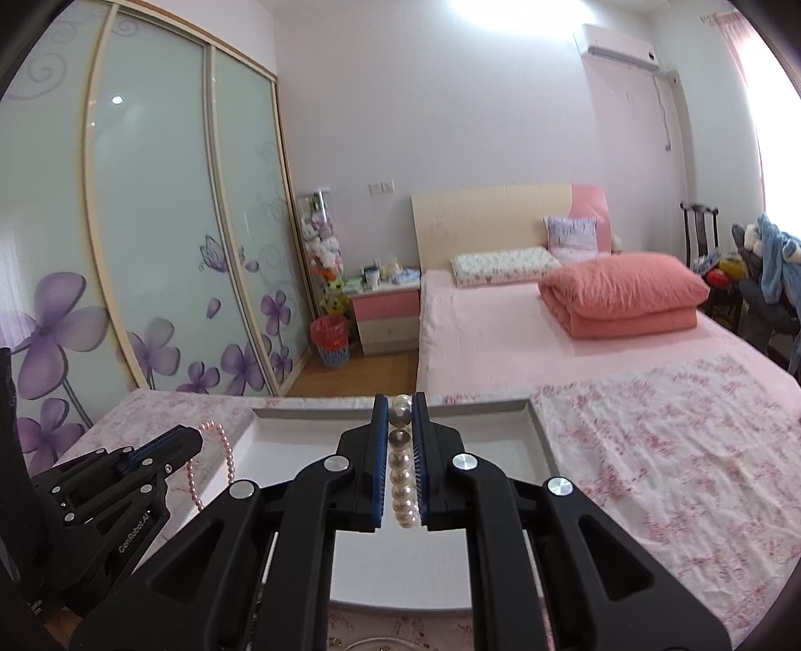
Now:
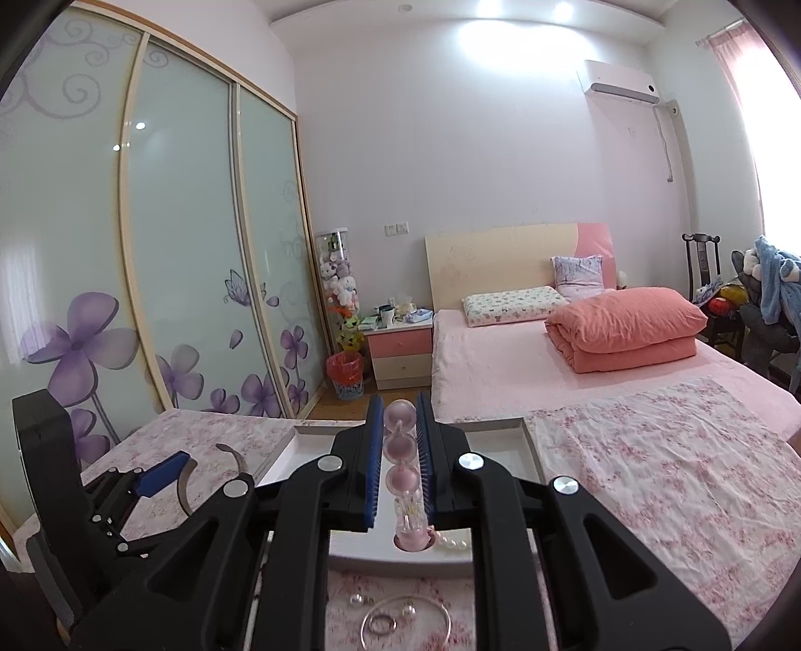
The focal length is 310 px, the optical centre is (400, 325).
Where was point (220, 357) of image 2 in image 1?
[197, 329]
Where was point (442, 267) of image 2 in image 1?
[429, 226]
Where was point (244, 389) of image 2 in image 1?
[223, 361]
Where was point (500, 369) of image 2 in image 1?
[492, 333]
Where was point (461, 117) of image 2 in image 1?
[450, 74]
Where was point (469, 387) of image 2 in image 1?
[459, 352]
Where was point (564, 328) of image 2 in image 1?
[559, 291]
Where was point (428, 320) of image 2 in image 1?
[415, 281]
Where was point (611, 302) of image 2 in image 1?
[610, 266]
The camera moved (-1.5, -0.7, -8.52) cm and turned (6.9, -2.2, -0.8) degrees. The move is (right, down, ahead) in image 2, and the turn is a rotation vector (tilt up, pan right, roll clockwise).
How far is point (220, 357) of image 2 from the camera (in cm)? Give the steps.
In image 1: (197, 329)
Lens distortion: too large to triangulate
Estimated depth ≈ 124.4 cm
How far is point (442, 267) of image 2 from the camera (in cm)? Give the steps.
In image 1: (429, 226)
Lens distortion: small
Corrected for the turn = (429, 226) rotated by (-6.9, 2.2, 0.8) degrees = (441, 266)
Parallax in x = 441 - 442 = -1 px, too small to triangulate
Estimated depth ≈ 215.7 cm
